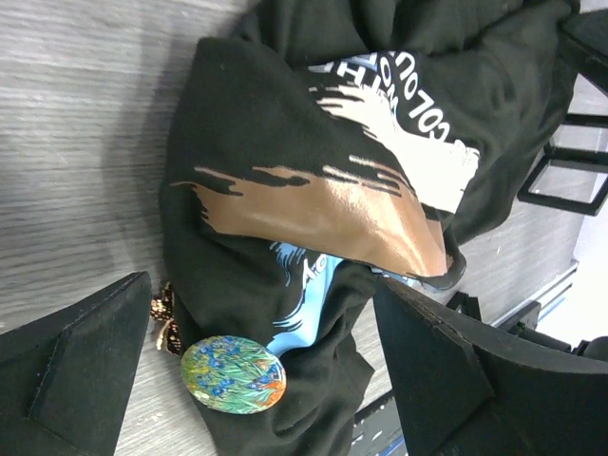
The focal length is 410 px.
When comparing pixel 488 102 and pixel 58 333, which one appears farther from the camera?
pixel 488 102

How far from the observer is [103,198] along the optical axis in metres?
0.142

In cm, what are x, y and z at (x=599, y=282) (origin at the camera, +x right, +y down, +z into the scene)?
(51.0, 9.5, 75.2)

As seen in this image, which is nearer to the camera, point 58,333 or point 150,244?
point 58,333

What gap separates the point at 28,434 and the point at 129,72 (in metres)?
0.114

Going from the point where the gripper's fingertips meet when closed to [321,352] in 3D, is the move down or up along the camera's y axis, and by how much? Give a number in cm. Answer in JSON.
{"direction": "down", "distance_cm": 4.2}

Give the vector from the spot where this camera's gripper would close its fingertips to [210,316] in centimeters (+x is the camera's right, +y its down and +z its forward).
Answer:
(-2.1, 1.7, 1.3)

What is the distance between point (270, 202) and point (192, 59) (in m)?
0.065

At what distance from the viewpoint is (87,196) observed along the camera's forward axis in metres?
0.138

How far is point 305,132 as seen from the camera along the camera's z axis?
13.6 centimetres

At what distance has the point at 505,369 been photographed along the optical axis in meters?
0.070

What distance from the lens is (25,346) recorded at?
0.074m

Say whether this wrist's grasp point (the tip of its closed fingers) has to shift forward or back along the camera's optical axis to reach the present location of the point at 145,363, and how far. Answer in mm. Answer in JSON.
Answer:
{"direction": "forward", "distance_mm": 26}

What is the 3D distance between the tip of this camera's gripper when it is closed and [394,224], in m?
0.053

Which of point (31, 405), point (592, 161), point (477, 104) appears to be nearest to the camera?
point (31, 405)

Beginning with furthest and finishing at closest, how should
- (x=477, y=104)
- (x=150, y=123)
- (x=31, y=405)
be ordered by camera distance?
(x=477, y=104) > (x=150, y=123) > (x=31, y=405)

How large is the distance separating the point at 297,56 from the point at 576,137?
1.477ft

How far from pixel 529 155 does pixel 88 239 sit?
0.394m

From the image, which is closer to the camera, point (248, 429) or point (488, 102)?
point (248, 429)

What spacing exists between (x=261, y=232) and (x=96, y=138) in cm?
6.6

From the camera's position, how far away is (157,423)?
188 mm

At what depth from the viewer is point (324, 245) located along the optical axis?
147 millimetres

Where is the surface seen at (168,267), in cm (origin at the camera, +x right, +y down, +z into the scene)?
(-5.4, 1.6, 15.8)

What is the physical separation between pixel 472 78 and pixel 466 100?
1.2 centimetres

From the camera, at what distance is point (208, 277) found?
157mm

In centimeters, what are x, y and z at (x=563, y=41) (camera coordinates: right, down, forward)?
(19.8, -14.3, 33.1)

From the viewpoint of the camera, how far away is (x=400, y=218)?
154 mm
